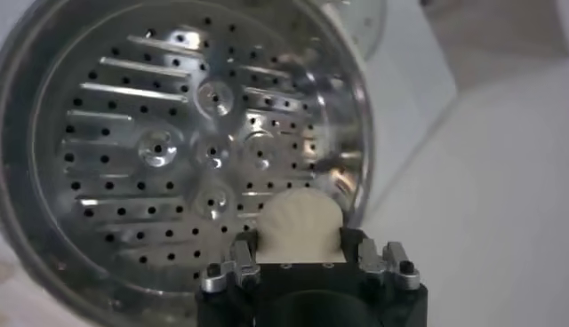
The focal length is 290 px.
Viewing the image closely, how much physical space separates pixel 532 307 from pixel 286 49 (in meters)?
0.40

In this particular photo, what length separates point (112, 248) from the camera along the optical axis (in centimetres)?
25.4

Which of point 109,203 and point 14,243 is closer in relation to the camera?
point 14,243

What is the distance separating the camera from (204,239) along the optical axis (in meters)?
0.29

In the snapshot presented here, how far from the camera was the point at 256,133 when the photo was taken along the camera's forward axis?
31.1cm

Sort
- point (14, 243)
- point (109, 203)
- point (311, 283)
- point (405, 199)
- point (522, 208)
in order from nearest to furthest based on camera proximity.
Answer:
point (311, 283) → point (14, 243) → point (109, 203) → point (522, 208) → point (405, 199)

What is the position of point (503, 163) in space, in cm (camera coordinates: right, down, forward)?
(36.9, -0.8, 49.3)

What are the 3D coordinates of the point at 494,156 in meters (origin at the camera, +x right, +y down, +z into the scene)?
(0.370, -0.021, 0.515)

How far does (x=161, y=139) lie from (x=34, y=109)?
0.09 metres

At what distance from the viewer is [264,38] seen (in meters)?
0.31

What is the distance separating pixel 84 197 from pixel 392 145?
0.55m

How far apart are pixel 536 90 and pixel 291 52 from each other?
0.55 meters

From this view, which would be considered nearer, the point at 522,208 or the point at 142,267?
the point at 142,267

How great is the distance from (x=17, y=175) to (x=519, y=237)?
547mm

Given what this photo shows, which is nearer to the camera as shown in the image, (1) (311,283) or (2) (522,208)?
(1) (311,283)

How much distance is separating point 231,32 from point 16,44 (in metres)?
0.18

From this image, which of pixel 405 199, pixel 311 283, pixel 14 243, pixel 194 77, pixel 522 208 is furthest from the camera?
pixel 405 199

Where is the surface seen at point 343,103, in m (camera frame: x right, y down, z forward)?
(0.061, -0.070, 0.312)

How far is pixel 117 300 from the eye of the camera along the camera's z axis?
223mm

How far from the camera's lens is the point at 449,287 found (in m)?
0.40

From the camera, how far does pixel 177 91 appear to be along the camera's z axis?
0.901 feet

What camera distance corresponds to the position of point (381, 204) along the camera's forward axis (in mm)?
595

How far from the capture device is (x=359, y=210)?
29.2cm
